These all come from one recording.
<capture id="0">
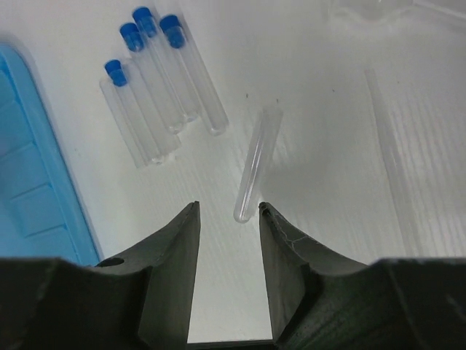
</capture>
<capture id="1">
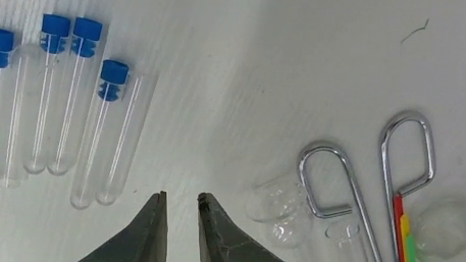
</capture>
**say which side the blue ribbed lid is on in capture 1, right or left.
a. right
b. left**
b.

